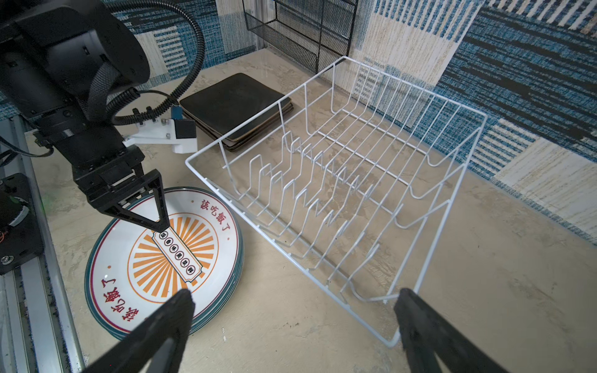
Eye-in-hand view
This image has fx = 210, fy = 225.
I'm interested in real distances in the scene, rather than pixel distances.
| range pixel (182, 237) to pixel (368, 27) | 616 mm |
| pixel (201, 260) distance from viewpoint | 322 mm |
| pixel (428, 125)–pixel (312, 23) distance | 424 mm |
| pixel (428, 125) z-depth | 534 mm |
| pixel (452, 281) / pixel (196, 255) distance | 412 mm |
